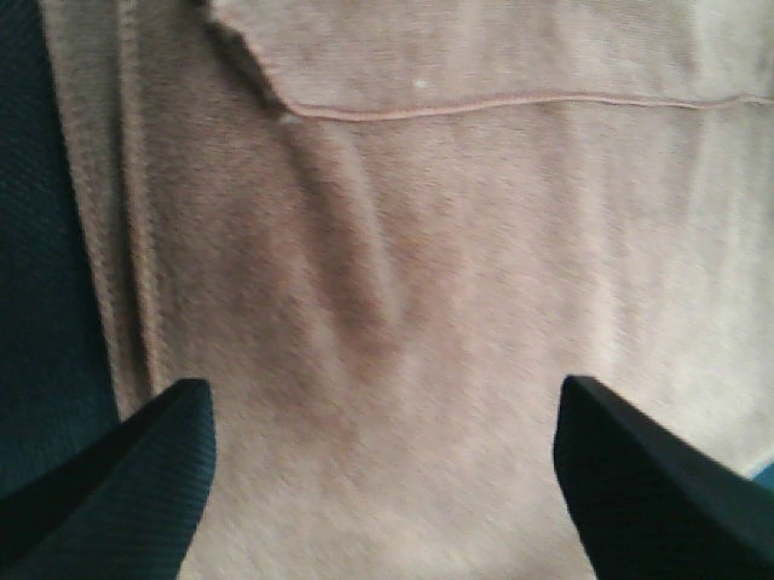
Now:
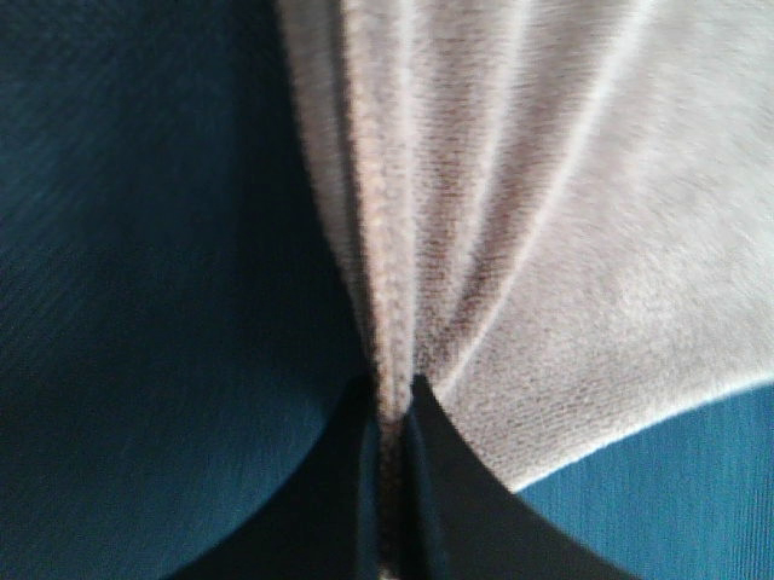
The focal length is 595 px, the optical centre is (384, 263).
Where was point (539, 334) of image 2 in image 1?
out of view
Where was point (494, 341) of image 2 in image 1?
out of view
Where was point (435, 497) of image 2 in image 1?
on the gripper
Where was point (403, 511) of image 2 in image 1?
on the gripper
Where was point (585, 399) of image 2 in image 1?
out of view
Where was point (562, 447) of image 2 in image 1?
out of view
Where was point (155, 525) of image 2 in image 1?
out of view
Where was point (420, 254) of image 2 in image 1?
out of view
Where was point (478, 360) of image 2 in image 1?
out of view
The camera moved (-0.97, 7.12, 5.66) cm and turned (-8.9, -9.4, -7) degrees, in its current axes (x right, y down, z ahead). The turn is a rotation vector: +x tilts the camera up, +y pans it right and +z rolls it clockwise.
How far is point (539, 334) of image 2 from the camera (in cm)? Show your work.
Match in image 1: out of view, so can't triangulate
Depth ≈ 14.4 cm
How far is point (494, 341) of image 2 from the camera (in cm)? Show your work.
Match in image 1: out of view, so can't triangulate
Depth ≈ 13.8 cm
